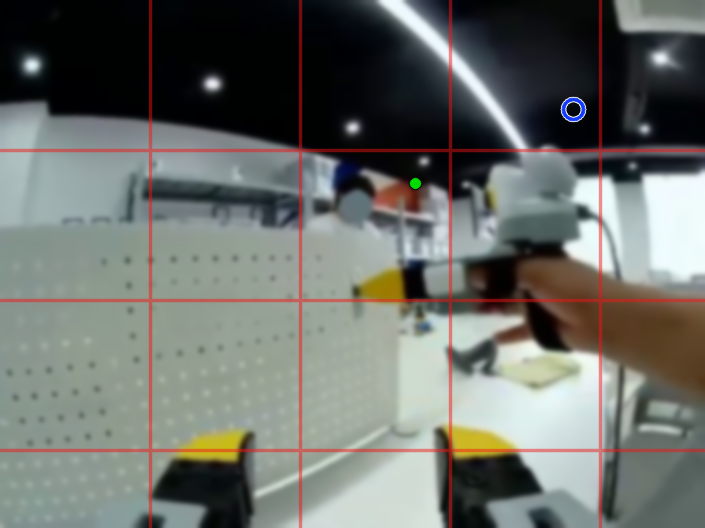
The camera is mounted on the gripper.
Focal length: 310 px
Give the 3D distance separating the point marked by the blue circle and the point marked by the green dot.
My estimate is 9.5 ft.
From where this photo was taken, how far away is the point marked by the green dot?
I'd say 16.6 ft.
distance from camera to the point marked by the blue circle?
Roughly 9.1 ft from the viewpoint.
